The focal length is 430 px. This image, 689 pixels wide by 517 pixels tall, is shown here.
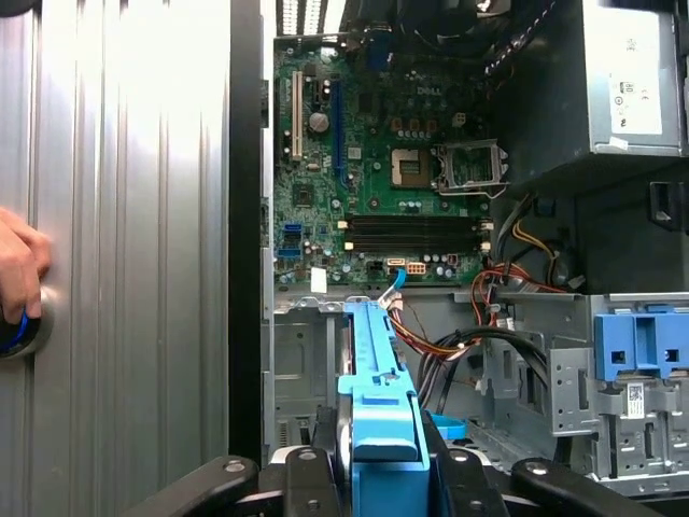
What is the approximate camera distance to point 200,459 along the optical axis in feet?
1.352

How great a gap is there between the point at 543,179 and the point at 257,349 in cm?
29.9

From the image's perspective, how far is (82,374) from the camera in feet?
1.317

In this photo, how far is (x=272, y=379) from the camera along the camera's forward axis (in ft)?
0.866

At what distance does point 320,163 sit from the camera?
42.6 cm

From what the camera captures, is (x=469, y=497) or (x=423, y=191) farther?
(x=423, y=191)

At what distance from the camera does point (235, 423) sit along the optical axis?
0.826 feet

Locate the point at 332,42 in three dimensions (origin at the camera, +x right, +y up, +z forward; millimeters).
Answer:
(-12, 224, 429)

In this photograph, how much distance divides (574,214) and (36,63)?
58.0 cm

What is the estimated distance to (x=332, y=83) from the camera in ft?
1.414

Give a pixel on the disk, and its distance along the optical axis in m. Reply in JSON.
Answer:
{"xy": [377, 400], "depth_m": 0.124}

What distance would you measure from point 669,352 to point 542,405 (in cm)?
10.7

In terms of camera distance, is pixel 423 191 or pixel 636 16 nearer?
pixel 636 16

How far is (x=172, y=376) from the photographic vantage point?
1.356ft

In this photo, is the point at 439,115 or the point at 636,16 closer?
the point at 636,16

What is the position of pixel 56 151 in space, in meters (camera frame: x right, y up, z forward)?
(-0.280, 0.109, 0.410)

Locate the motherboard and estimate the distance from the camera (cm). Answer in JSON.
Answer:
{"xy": [388, 173], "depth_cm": 43.6}

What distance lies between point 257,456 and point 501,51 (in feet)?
1.390

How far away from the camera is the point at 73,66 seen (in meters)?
0.415
